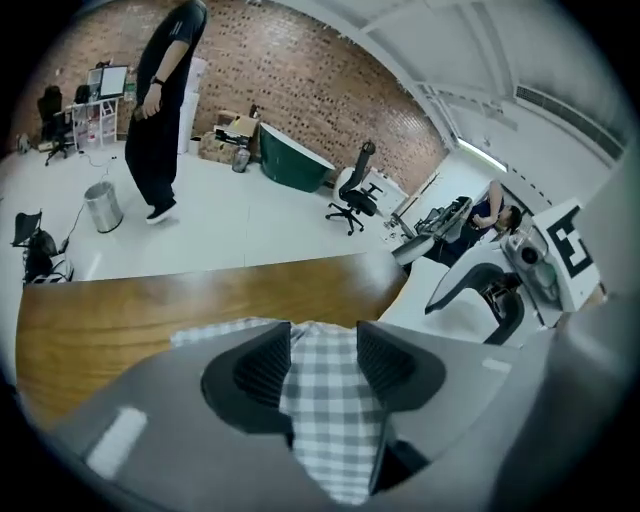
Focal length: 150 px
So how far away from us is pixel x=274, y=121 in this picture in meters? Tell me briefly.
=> Approximately 1.87 m.
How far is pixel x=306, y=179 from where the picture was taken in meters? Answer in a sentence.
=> It's 2.19 m away.
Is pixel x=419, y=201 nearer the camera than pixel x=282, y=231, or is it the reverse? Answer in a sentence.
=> I'd say pixel x=282, y=231.
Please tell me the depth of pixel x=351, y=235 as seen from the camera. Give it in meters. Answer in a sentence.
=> Pixel x=351, y=235 sits about 2.17 m away.
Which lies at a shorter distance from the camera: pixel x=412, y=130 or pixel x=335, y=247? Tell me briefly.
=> pixel x=335, y=247
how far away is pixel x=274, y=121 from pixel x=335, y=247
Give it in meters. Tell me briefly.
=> ~2.16 m
